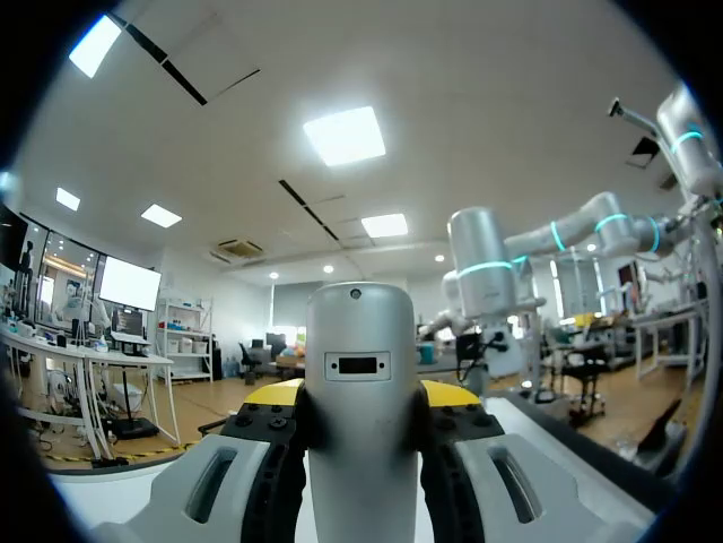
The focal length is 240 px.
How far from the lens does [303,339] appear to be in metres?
2.373

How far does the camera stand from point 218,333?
448.3cm

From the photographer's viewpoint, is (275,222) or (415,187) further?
(275,222)

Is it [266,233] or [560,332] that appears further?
[266,233]

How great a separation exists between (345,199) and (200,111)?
2010mm

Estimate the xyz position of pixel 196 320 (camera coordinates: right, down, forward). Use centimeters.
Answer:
(-358.0, 85.2, 403.5)

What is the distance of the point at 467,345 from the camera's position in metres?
0.333

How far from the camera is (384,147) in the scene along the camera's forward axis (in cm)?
195.6

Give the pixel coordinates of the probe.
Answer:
(362,386)

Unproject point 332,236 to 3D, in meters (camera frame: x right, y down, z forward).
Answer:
(-0.570, -0.711, 3.900)

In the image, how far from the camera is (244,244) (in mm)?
3883

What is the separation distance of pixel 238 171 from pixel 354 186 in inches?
52.26

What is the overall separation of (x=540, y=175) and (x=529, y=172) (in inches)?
8.10

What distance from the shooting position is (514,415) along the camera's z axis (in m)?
0.429

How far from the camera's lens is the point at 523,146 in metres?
1.780

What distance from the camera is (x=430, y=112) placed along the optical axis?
62.92 inches

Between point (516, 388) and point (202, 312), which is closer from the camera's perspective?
point (516, 388)

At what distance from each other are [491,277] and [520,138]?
2341 millimetres
